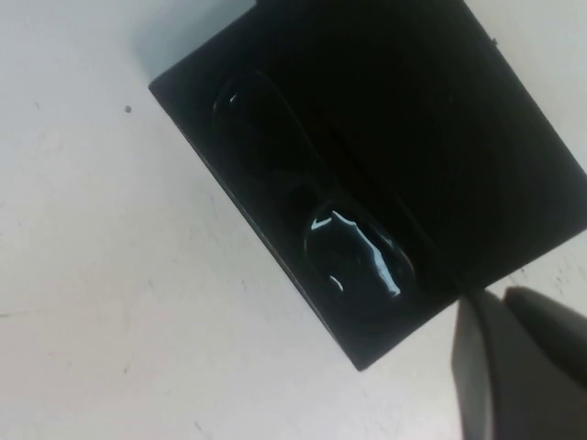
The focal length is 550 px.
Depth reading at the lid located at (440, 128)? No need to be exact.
10 inches

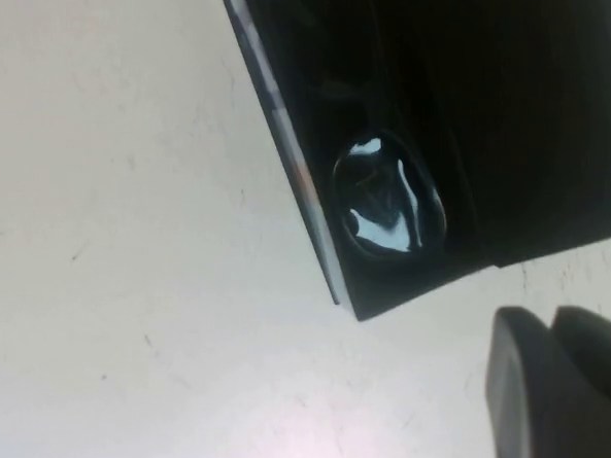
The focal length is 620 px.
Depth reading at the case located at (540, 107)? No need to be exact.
10 inches

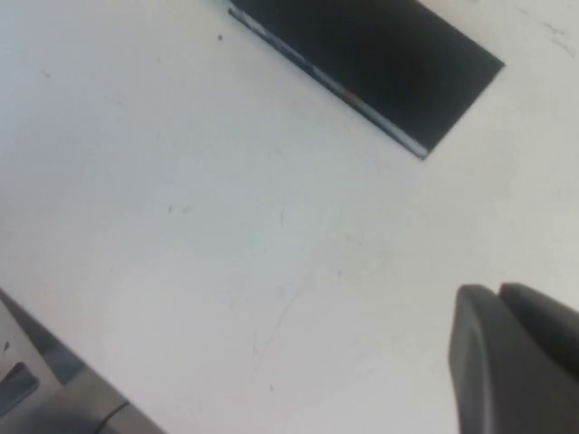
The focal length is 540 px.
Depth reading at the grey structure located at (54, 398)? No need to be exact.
15 inches

